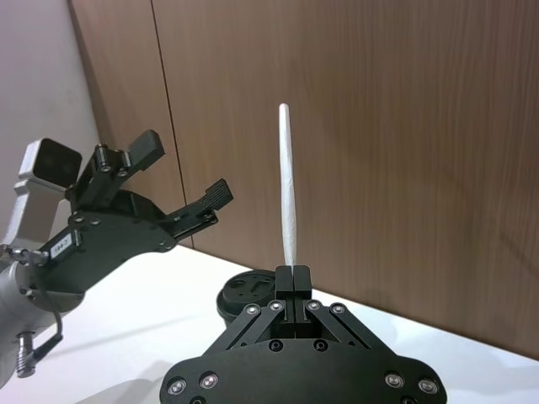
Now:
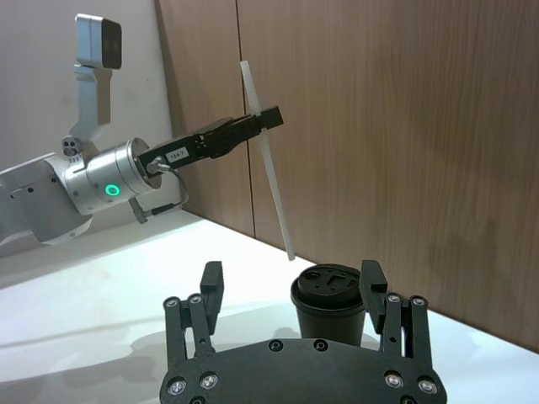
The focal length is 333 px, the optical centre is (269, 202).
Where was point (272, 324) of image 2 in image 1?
[207, 336]
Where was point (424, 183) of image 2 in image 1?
[342, 184]
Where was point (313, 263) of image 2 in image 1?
[248, 269]
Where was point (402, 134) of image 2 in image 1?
[319, 138]
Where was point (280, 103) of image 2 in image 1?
[205, 111]
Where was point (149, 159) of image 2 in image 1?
moved
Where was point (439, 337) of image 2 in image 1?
hidden
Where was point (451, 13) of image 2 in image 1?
[349, 25]
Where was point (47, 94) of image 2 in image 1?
out of view
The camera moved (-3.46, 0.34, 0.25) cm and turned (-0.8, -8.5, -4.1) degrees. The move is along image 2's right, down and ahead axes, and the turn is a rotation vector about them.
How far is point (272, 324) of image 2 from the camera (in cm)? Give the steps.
Match in image 1: (207, 336)
Lens distortion: small
Corrected for the turn = (207, 336) rotated by (0.8, 8.5, 4.1) degrees = (248, 325)
Shift in x = 248 − 272 = -24 px
Pixels from centre = 248 − 269 = -21 px
Depth = (focal length × move right − pixels from centre × move ahead) ÷ shift = (333 × (-3.46) − (-21) × 0.25) ÷ (-24) = (-1152.18 − (-5.25)) ÷ (-24) = -1146.93 ÷ (-24) = 47.8 cm
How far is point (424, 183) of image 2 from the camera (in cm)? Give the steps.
Match in image 1: (342, 184)
Lens distortion: small
Corrected for the turn = (342, 184) rotated by (0.8, 8.5, 4.1) degrees = (397, 186)
Shift in x = 397 − 424 = -27 px
Pixels from centre = 397 − 269 = 128 px
Depth = (focal length × move right − pixels from centre × move ahead) ÷ shift = (333 × (-3.46) − 128 × 0.25) ÷ (-27) = (-1152.18 − 32) ÷ (-27) = -1184.18 ÷ (-27) = 43.9 cm
